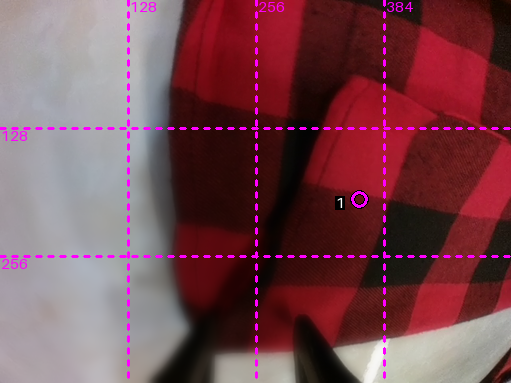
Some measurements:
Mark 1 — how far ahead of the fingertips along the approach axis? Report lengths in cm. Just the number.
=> 1.7
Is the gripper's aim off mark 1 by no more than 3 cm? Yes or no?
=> No.
